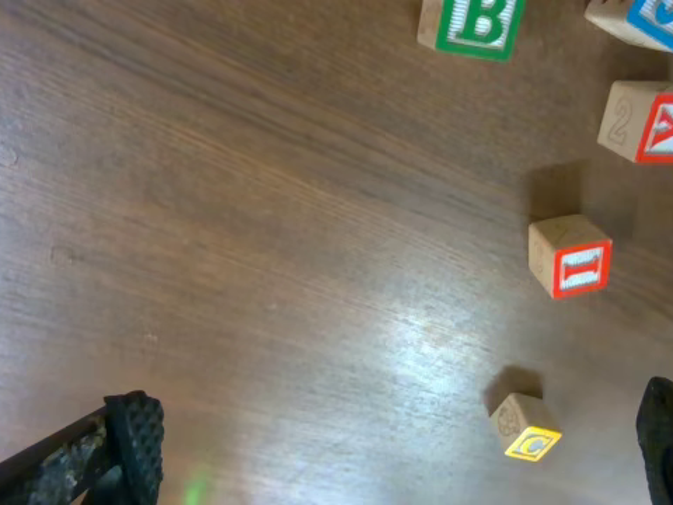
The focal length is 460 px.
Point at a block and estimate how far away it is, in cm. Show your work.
Location: (658, 112)
Opposite edges: (646, 161), (665, 84)
Span in pixels = √((665 − 646)² + (161 − 84)²) = 79 px
Actual span ≈ 3.3 cm
Depth = focal length × actual span / span in pixels = 460 × 3.3 / 79 = 19.2 cm
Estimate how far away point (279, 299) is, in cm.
24.9
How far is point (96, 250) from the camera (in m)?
0.219
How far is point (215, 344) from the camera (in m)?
0.258
